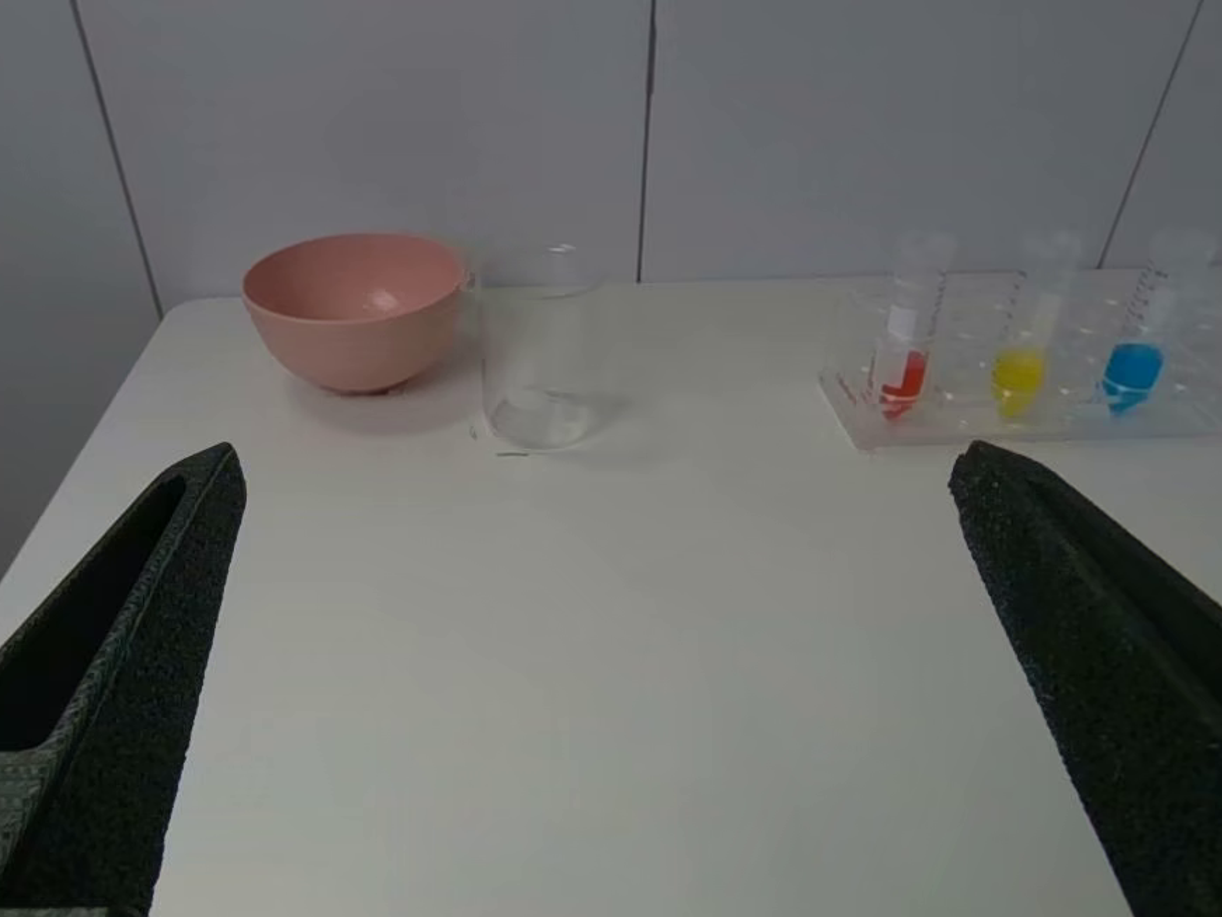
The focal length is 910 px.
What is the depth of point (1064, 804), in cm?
36.4
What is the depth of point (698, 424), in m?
0.577
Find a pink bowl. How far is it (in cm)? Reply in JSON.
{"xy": [352, 296], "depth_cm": 66.1}
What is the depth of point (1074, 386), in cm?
56.0
